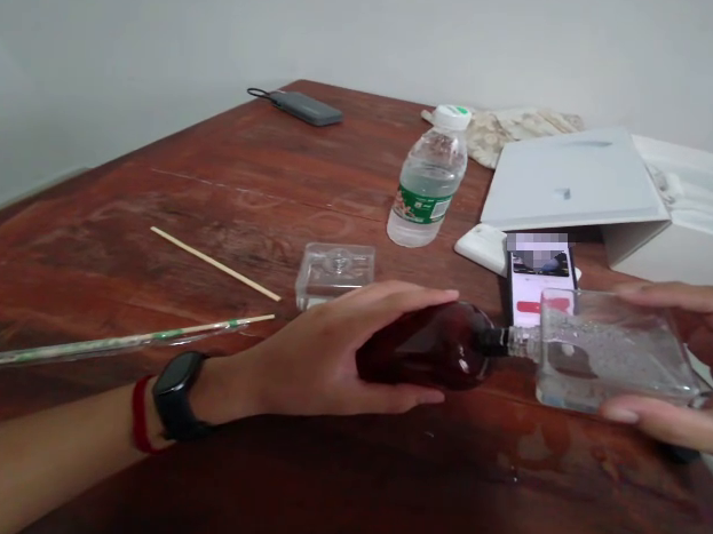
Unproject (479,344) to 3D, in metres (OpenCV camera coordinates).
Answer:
(0.082, 0.067, 0.243)

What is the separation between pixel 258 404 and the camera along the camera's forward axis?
0.838 feet

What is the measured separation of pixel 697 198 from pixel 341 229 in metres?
0.54

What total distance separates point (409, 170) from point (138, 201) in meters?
0.34

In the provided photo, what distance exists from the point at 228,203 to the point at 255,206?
34mm

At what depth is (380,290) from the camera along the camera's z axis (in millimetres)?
266

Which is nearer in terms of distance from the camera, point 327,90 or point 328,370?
point 328,370

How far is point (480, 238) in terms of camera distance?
42.6cm

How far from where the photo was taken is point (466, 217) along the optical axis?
48.7 cm

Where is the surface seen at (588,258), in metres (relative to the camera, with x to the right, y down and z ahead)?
(0.319, -0.013, 0.455)

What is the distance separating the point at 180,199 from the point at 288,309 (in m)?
0.25

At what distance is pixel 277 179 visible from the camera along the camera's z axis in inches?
20.38

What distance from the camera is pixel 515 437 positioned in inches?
12.26

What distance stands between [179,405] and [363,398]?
10.5cm

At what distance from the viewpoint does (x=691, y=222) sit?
0.42m

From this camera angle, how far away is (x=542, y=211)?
1.407 feet

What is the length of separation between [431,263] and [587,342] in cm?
21.7

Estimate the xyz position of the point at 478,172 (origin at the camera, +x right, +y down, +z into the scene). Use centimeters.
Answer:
(20.9, -21.6, 56.6)

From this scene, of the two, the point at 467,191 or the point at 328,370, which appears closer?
the point at 328,370

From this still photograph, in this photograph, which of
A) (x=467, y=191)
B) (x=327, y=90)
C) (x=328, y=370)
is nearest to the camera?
(x=328, y=370)

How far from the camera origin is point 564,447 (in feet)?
1.01

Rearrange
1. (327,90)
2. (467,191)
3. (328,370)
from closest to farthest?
1. (328,370)
2. (467,191)
3. (327,90)
